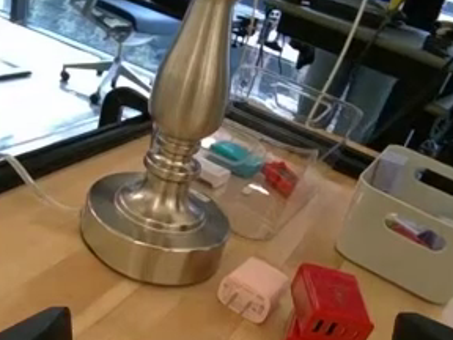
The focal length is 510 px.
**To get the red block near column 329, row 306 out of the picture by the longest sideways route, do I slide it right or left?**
Left.

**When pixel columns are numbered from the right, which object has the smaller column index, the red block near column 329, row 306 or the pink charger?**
The red block.

